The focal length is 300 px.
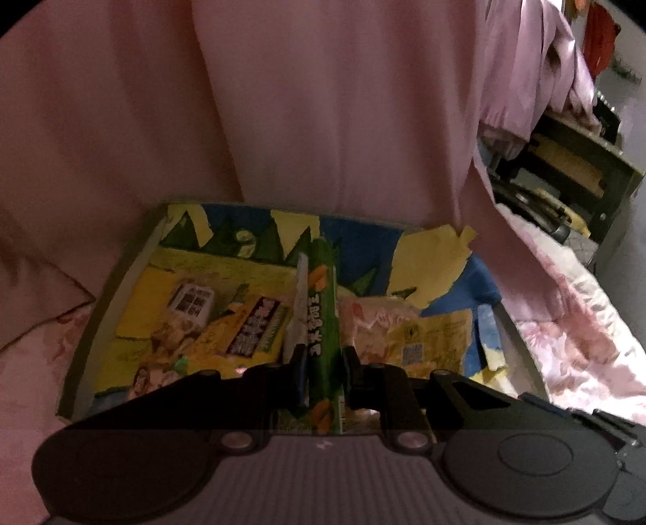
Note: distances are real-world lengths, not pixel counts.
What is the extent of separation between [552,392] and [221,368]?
31.8 cm

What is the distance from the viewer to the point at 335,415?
0.127m

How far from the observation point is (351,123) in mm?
274

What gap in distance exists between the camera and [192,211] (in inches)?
11.92

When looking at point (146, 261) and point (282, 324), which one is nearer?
point (282, 324)

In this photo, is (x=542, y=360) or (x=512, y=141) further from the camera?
(x=512, y=141)

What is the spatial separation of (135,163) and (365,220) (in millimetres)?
265

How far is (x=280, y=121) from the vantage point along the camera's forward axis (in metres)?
0.245

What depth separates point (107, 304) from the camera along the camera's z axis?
19.3cm

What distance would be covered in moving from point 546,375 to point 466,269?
0.152 m

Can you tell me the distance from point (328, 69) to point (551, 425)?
0.293 metres

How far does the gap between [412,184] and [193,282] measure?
0.254 meters

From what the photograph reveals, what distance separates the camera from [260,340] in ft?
0.609

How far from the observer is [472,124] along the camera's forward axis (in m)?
0.259

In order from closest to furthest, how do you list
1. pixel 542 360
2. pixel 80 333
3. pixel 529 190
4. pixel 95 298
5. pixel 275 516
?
pixel 275 516 → pixel 80 333 → pixel 95 298 → pixel 542 360 → pixel 529 190

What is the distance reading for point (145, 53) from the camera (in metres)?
0.184

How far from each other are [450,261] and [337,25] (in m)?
0.282

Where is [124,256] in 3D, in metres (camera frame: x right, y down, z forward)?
(-0.188, -0.022, 0.233)

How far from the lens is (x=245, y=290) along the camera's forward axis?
0.235m

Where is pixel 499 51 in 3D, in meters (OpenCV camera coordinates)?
(0.368, -0.482, 0.409)

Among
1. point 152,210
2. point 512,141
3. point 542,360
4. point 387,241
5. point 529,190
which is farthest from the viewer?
point 512,141

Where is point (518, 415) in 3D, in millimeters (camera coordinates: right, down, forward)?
(52, 37, 62)
